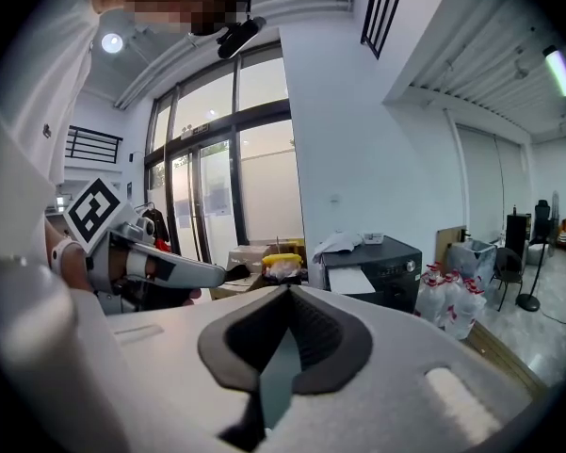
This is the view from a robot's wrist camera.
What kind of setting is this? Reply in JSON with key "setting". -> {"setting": "indoor room with white walls and tall windows"}
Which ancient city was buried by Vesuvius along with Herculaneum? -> Pompeii
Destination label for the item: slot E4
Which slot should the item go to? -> Slot E4
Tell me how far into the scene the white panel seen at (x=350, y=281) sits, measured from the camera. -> 0.61m
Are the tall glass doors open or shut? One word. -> Shut
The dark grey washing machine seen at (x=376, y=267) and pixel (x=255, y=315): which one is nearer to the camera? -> Pixel (x=255, y=315)
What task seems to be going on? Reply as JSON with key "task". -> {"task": "a person operating hand-held grippers, with no object clearly being handled yet"}
